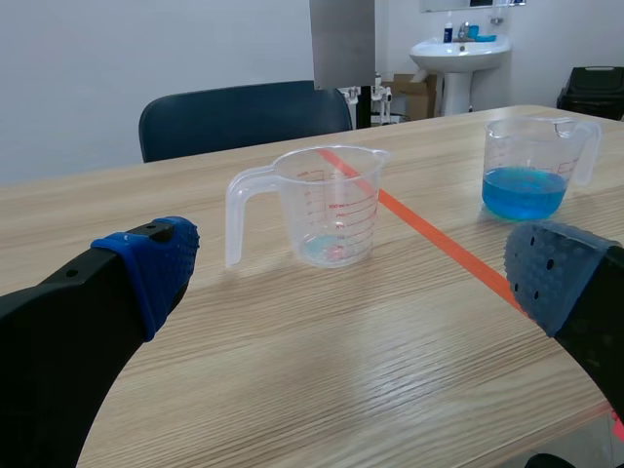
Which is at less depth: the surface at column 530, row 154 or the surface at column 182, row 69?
surface at column 530, row 154
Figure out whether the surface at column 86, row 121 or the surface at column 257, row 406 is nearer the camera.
surface at column 257, row 406
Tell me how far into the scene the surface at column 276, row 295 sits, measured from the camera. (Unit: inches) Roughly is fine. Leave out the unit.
12
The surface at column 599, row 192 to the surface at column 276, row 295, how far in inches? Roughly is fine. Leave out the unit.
16
